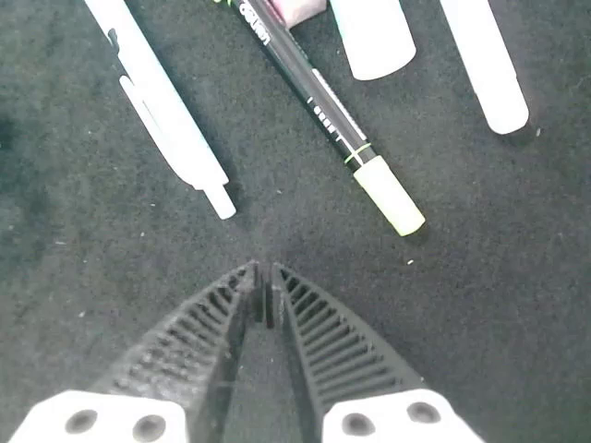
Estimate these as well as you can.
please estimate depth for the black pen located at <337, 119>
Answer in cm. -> 13.7 cm
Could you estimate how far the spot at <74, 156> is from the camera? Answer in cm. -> 14.7 cm
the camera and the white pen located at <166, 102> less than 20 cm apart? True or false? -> True
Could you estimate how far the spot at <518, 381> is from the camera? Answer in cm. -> 13.5 cm
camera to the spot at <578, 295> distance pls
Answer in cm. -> 13.3 cm
